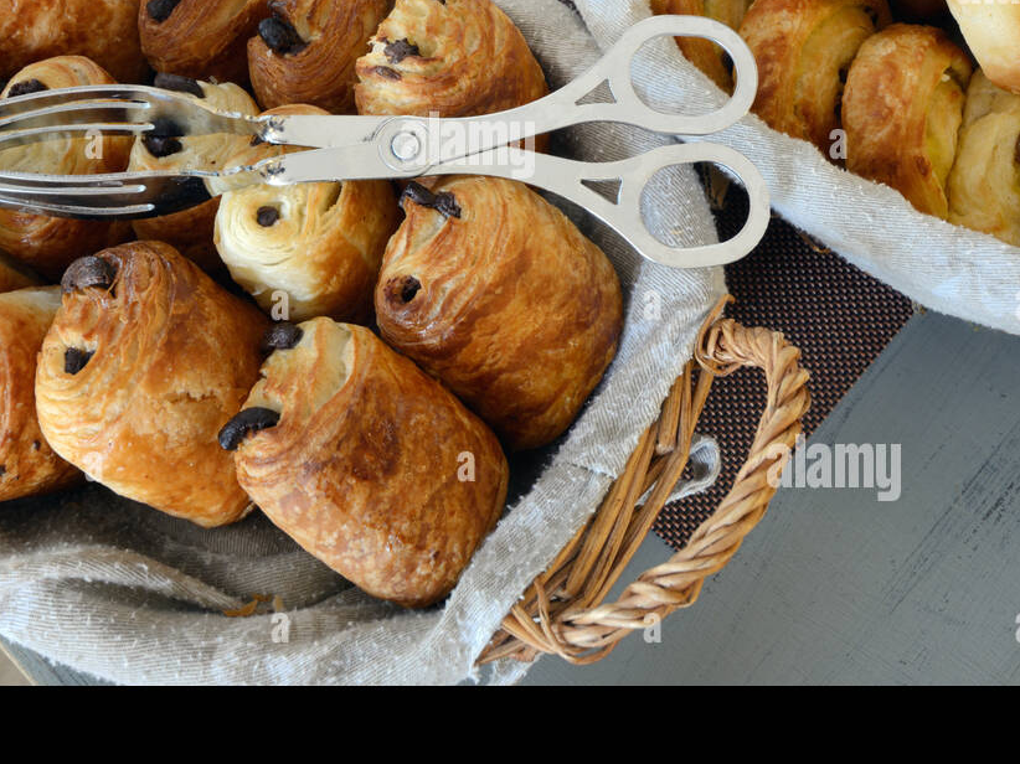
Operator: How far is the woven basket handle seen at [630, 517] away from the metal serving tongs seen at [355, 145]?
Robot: 11.6 cm
